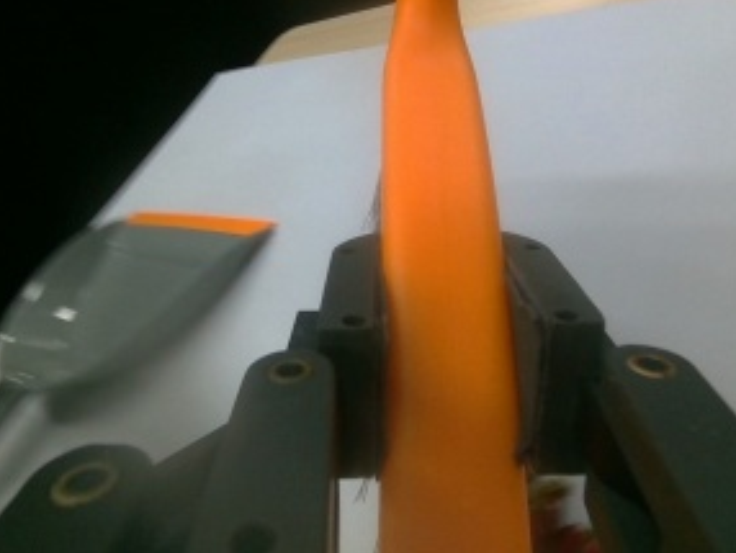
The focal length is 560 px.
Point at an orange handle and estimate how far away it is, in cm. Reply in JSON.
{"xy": [451, 510], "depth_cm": 7.5}
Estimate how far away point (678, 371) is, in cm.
6.9
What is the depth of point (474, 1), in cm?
44.0
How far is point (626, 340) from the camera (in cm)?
18.9
